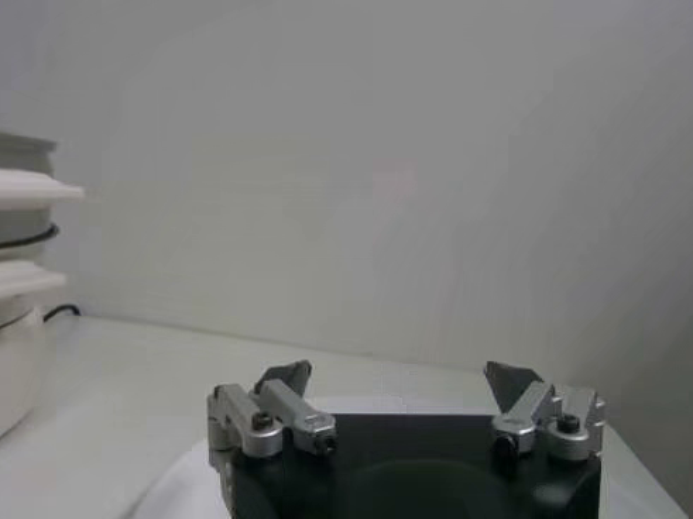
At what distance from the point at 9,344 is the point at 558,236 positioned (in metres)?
0.545

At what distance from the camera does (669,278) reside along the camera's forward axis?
0.537 m

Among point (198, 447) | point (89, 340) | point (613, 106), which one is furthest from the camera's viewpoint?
point (89, 340)

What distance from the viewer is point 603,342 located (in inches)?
22.09

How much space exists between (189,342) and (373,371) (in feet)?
0.761

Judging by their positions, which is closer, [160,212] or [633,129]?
[633,129]

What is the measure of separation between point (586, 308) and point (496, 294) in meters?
0.114

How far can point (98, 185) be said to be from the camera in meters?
0.623

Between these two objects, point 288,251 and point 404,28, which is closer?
point 404,28

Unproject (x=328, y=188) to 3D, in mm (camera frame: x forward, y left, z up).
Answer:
(577, 22, 88)

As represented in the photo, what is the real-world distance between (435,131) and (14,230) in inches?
16.49

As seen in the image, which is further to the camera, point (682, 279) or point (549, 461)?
point (682, 279)

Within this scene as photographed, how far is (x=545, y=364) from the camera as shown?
0.576m

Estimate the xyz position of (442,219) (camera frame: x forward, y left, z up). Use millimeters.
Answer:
(563, -119, 49)

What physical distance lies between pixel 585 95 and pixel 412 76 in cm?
20.1

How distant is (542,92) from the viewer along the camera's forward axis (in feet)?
1.711

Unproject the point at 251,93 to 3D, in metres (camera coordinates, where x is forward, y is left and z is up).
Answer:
(0.574, 0.114, 0.203)

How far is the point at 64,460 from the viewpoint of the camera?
1.132 ft

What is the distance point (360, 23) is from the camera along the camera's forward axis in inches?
21.24

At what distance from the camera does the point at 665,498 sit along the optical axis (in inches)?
13.56

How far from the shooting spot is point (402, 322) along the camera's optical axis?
0.591m

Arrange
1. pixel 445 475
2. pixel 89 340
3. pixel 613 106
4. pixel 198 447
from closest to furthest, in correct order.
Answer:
pixel 445 475, pixel 198 447, pixel 613 106, pixel 89 340

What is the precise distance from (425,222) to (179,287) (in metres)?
0.333
